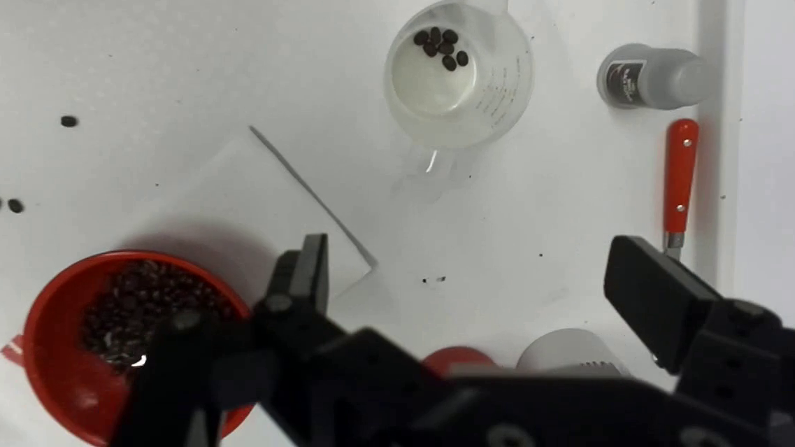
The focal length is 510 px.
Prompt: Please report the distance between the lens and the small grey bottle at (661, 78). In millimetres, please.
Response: 301

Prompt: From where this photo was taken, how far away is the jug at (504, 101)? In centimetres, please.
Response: 35.3

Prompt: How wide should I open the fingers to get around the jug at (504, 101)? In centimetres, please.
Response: 10.3

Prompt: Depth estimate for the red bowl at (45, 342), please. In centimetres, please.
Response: 35.0

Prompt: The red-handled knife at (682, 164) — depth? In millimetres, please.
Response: 373

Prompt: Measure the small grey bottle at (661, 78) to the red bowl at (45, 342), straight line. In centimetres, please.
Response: 43.0

